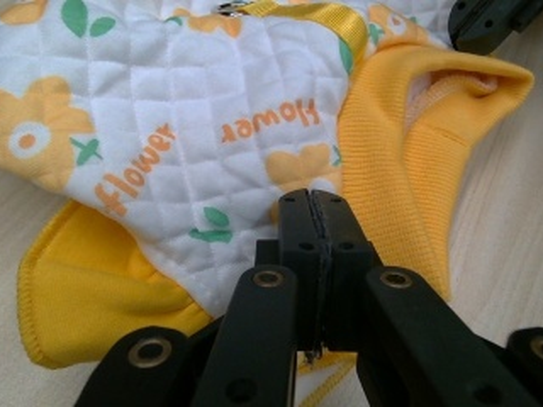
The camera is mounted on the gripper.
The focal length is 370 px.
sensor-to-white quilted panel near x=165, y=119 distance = 9.2 cm
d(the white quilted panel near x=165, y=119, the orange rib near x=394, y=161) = 6.2 cm
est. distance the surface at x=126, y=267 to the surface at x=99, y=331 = 1.8 cm
